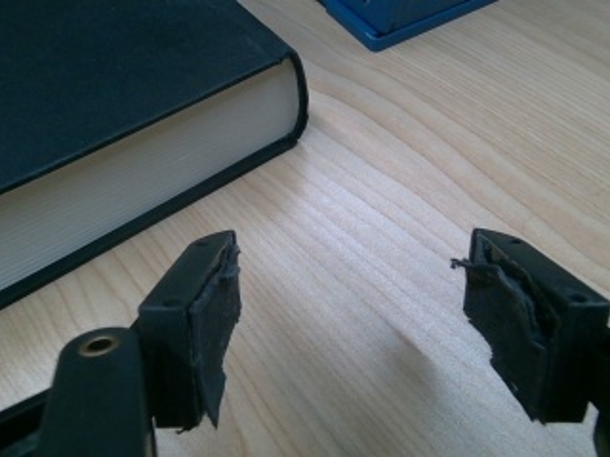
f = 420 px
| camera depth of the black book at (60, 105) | 4.6 inches |
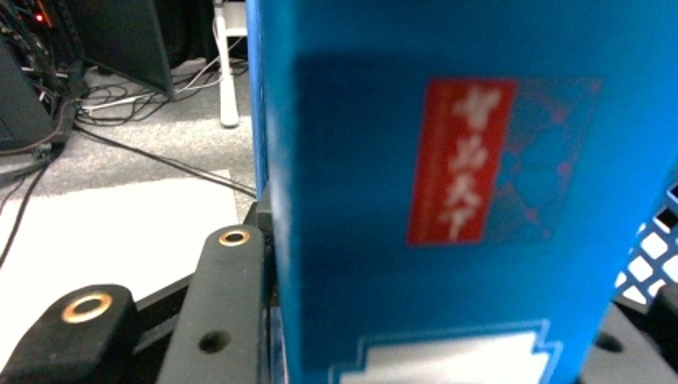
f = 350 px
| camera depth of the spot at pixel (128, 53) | 56.7 inches |
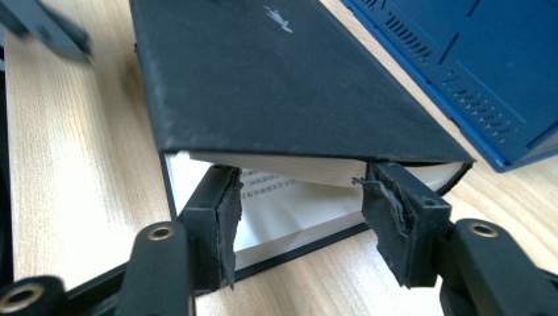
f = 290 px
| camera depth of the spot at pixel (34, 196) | 6.2 inches |
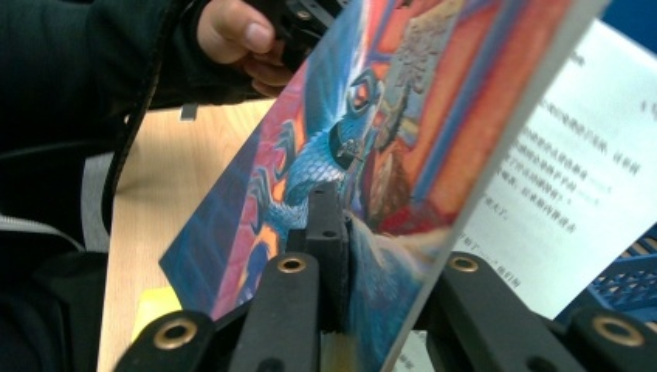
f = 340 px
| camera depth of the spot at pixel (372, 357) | 2.8 inches |
